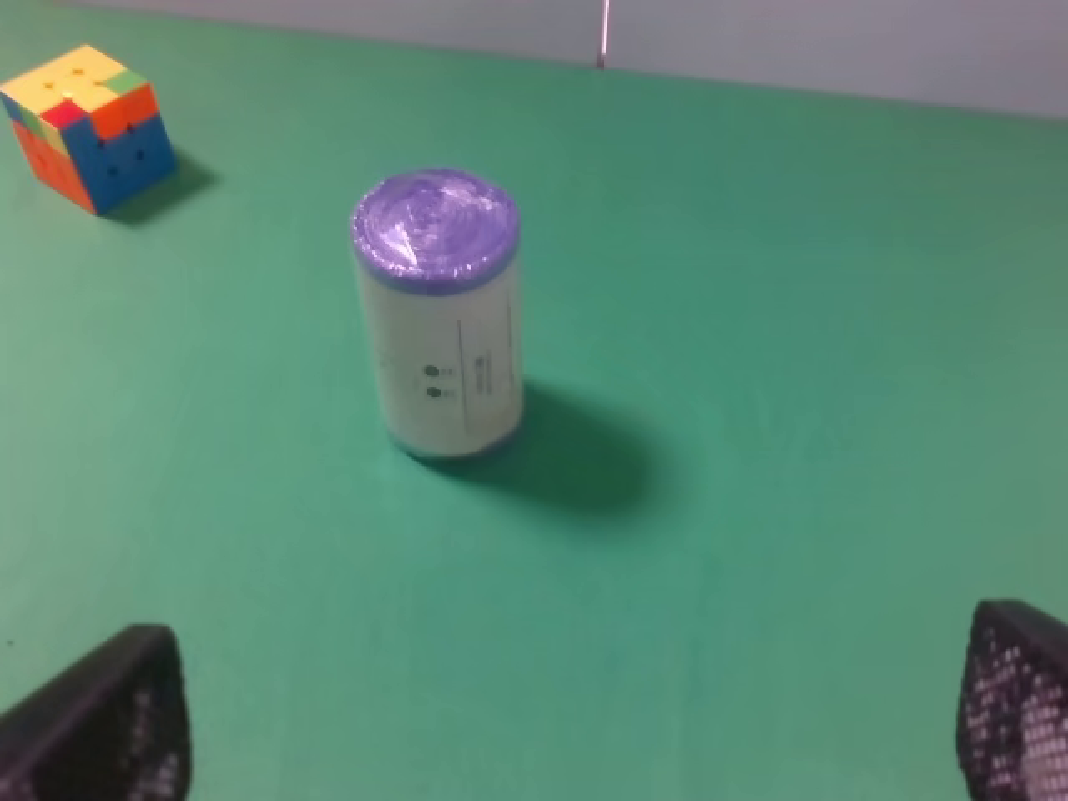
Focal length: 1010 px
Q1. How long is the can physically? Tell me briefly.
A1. Approximately 12.1 cm.

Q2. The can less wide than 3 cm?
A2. nope

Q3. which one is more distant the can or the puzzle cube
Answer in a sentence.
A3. The puzzle cube is more distant.

